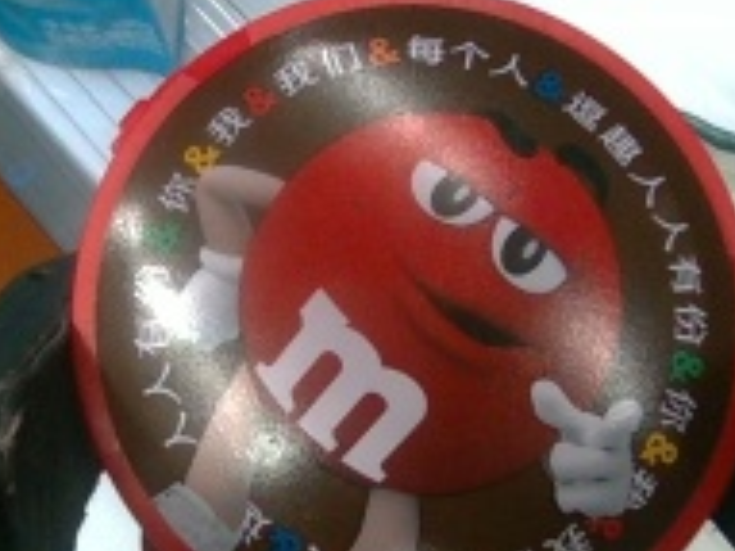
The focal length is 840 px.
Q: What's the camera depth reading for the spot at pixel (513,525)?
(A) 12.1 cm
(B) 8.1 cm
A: (B)
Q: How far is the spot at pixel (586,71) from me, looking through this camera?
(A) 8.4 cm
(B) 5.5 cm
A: (A)
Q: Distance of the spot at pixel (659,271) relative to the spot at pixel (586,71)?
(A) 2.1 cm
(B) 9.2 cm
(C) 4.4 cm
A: (A)
